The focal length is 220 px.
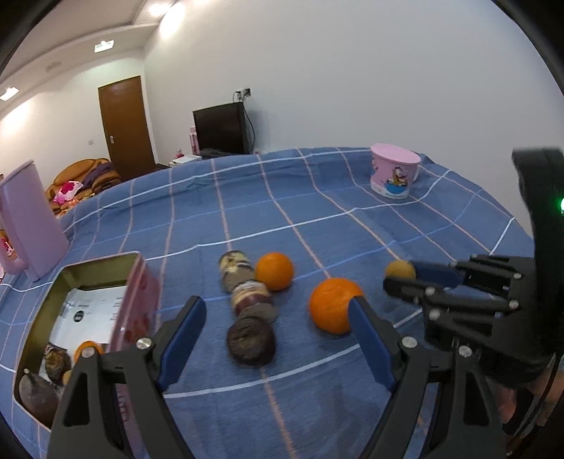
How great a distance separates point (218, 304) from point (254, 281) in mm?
47

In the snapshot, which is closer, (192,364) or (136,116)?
(192,364)

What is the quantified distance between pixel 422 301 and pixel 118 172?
4535 millimetres

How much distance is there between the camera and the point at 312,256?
242 millimetres

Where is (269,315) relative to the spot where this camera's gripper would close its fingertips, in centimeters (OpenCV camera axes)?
(-0.5, 2.4, 3.4)

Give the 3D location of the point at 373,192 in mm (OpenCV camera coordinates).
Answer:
(189, -95, 380)

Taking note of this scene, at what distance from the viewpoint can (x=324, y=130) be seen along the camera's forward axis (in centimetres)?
112.9

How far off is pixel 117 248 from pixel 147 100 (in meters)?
4.390

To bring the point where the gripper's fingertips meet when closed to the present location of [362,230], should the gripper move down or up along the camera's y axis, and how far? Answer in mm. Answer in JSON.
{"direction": "up", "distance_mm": 49}

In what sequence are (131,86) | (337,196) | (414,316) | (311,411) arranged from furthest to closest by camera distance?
1. (131,86)
2. (337,196)
3. (414,316)
4. (311,411)

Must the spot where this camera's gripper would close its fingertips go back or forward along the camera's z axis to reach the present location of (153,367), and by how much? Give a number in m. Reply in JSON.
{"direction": "back", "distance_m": 0.071}

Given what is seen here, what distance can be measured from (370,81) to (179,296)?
116.4 cm

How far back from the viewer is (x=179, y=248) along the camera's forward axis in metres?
0.271

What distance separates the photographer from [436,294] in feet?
0.345

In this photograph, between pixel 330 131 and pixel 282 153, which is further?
pixel 330 131

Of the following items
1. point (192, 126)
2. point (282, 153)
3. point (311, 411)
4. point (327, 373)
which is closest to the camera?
point (311, 411)

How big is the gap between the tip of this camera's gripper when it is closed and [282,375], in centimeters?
6.4

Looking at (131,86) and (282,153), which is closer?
(282,153)

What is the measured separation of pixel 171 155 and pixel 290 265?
143.14 inches

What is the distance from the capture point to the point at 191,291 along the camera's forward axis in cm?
20.7

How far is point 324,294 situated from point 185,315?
0.105 m

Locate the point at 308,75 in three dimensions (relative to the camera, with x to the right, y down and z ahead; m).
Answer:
(0.192, -0.978, 0.985)

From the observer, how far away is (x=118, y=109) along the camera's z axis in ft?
8.555

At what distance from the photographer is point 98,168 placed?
7.689ft

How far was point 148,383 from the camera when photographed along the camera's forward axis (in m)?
0.049

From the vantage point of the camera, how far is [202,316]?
0.344 feet

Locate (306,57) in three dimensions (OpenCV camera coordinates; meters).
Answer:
(0.179, -1.083, 0.916)
